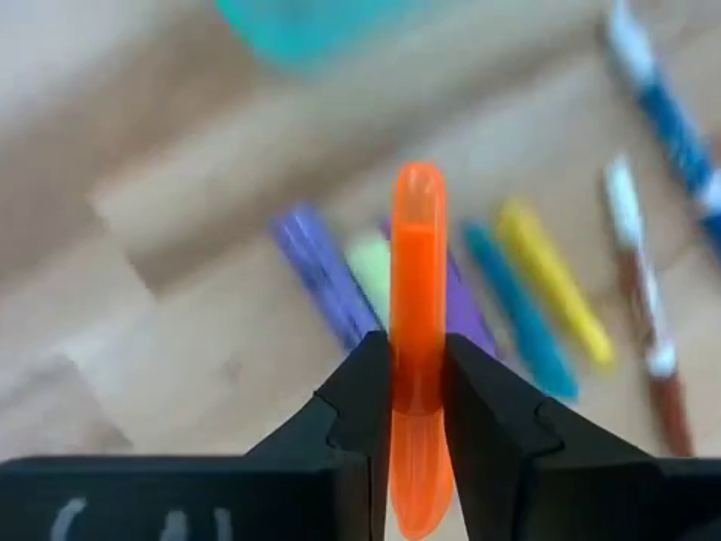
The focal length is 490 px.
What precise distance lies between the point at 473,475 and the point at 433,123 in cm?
13.9

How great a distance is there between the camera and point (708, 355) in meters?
0.211

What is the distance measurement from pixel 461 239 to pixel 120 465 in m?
0.169

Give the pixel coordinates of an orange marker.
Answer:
(416, 239)

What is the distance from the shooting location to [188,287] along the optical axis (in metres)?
0.184

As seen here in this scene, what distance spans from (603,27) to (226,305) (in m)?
0.182

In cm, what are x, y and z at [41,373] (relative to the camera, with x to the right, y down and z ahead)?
(-11.8, 3.8, 18.3)

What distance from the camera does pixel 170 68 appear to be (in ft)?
0.568

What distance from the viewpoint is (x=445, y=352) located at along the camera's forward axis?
9.7cm

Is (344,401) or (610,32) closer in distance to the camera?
(344,401)

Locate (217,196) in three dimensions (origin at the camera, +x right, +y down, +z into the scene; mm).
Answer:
(-53, -27, 181)

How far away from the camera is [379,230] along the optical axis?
7.42 inches

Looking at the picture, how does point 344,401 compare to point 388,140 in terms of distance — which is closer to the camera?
point 344,401

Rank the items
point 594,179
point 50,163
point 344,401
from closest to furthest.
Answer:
1. point 344,401
2. point 50,163
3. point 594,179

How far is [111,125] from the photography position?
17.4cm

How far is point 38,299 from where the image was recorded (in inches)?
7.05

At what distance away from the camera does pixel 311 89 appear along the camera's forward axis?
0.179 meters

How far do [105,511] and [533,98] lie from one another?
0.195 metres
